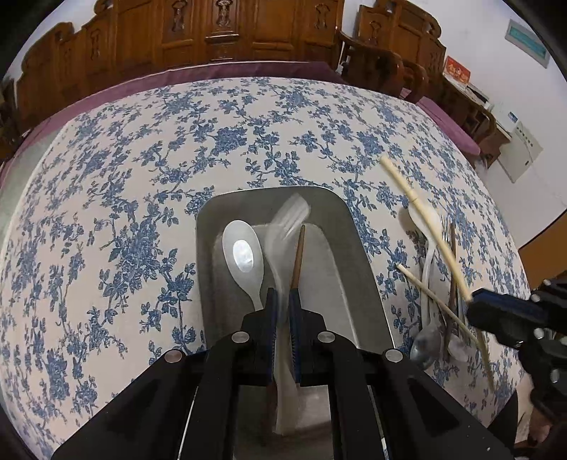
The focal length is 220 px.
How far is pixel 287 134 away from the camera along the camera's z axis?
30.1cm

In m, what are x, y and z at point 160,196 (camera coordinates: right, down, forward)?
(-0.141, -0.051, 0.219)

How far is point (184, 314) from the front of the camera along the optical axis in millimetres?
168

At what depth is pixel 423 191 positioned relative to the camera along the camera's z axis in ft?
0.95

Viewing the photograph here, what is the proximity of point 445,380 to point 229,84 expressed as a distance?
2.079ft

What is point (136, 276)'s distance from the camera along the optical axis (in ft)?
0.57

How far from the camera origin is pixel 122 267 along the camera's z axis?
177 millimetres

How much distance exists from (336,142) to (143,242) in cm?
29.9

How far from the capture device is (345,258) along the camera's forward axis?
0.19m

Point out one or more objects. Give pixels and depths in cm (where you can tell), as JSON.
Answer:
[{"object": "brown chopstick", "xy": [297, 258]}, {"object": "white spoon", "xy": [243, 255], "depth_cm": 17.7}, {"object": "pale chopstick", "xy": [425, 223]}, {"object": "blurred white plastic fork", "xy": [284, 226]}, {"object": "metal spoon", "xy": [425, 345], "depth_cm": 17.8}, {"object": "grey metal tray", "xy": [358, 255], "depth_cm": 16.9}]

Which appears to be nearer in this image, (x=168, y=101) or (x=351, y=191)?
(x=351, y=191)

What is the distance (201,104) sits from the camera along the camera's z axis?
12.88 inches

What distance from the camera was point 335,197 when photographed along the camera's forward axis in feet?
0.59

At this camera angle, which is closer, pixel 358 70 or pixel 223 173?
pixel 223 173

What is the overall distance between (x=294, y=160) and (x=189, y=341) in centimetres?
24.3

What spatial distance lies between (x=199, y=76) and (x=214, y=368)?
95.2cm

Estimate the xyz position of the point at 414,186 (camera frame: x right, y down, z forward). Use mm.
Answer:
(205, -85, 291)

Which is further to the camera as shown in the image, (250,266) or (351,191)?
(351,191)
